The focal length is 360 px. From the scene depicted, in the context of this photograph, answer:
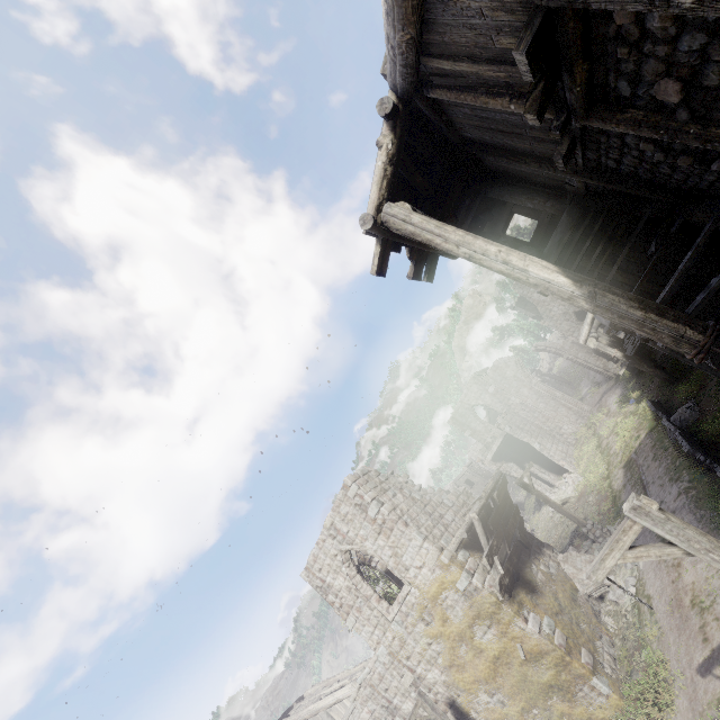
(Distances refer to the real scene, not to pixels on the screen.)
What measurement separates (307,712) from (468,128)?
3086 cm

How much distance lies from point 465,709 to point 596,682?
202 inches

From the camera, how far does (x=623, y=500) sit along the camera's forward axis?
17.9 meters

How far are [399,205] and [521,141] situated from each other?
2.49 meters

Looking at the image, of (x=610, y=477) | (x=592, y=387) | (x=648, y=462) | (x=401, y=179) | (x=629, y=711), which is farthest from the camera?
(x=592, y=387)

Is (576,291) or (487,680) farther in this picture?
(487,680)

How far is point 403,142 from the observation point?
646 cm

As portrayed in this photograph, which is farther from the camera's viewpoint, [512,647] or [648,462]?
[648,462]

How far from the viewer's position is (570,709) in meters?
11.7

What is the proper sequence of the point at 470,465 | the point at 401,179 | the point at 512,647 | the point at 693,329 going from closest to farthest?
the point at 693,329 < the point at 401,179 < the point at 512,647 < the point at 470,465

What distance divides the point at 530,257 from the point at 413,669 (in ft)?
55.4

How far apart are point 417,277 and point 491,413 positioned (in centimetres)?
4211

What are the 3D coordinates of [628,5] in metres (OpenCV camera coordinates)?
(1.95, -2.59, 2.62)

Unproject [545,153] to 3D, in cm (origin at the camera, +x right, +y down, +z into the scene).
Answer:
(345, -385, 671)

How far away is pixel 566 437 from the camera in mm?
32500

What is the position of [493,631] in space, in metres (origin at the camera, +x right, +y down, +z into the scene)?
(4.77, 9.72, 12.88)

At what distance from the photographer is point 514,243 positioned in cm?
962

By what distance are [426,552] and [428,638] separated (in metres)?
3.44

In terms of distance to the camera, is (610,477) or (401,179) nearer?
(401,179)

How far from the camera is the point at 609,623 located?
13570 millimetres

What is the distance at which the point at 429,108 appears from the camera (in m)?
6.42

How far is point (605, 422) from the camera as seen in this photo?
2558cm

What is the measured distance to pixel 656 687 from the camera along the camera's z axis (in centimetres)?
951
